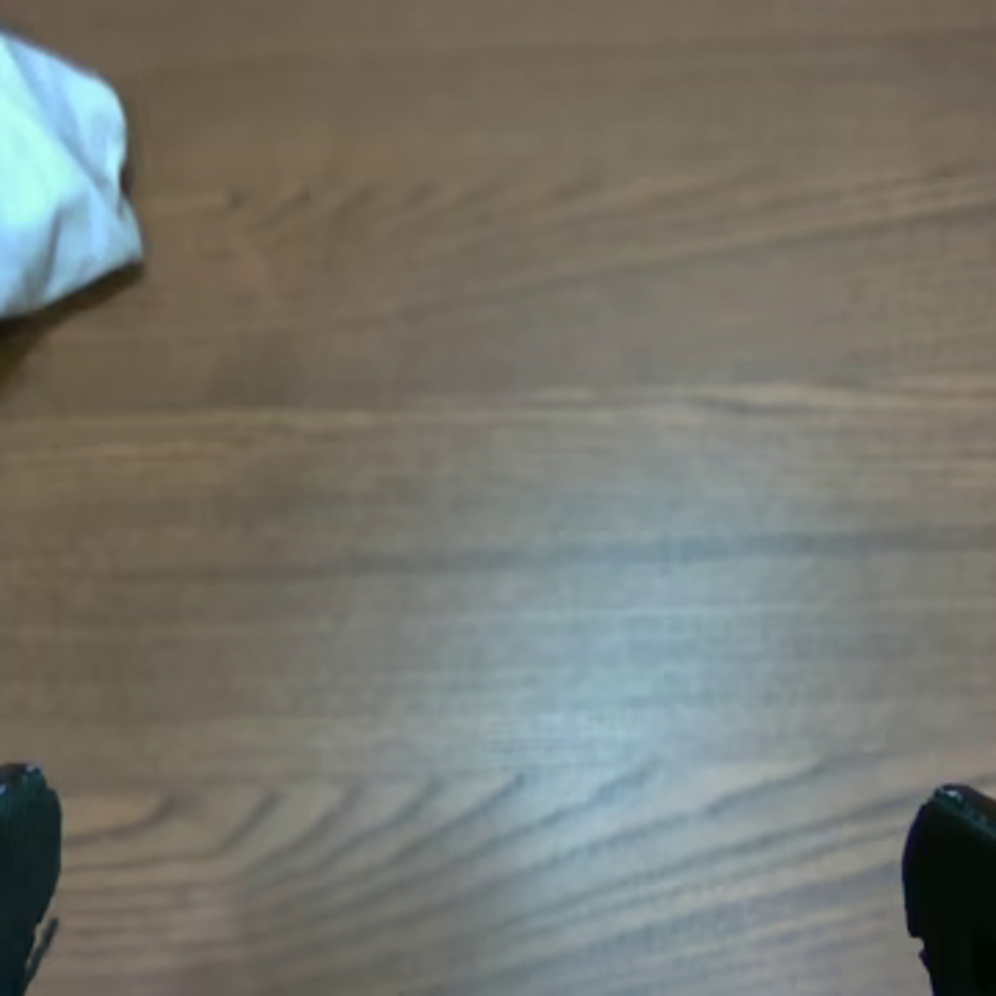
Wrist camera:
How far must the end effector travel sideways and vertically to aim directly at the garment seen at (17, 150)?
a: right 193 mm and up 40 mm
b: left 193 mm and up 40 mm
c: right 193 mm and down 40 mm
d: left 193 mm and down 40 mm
b: left 193 mm and up 40 mm

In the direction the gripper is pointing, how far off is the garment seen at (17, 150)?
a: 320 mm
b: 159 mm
a: 320 mm

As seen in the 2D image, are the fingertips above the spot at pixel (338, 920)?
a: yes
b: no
a: yes

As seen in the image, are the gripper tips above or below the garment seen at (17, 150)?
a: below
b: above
a: below

